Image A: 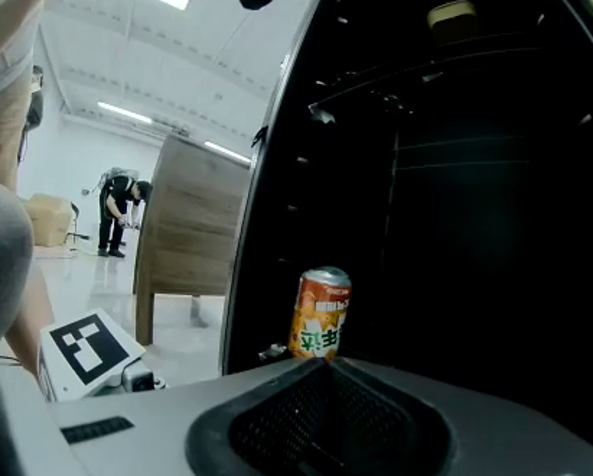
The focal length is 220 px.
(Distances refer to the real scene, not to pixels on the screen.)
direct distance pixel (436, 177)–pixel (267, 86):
4059 mm
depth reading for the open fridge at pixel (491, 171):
279 mm
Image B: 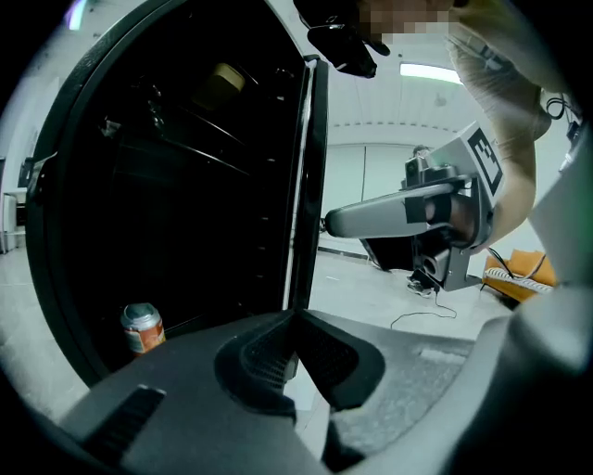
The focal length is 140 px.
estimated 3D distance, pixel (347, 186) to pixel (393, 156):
1258 mm
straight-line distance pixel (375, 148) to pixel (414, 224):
3670 mm
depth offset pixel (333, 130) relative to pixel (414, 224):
2710 mm
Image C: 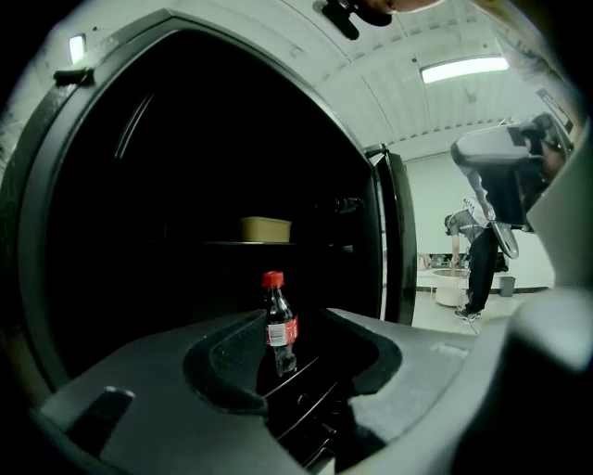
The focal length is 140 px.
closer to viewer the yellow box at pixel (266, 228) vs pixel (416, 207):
the yellow box at pixel (266, 228)
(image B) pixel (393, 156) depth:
2429 mm
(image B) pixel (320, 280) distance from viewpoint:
1439 mm
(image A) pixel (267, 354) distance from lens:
256 mm
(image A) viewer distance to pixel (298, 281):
292 mm
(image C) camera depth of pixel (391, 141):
2171 mm
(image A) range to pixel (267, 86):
3411 mm
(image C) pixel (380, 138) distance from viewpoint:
2175 mm
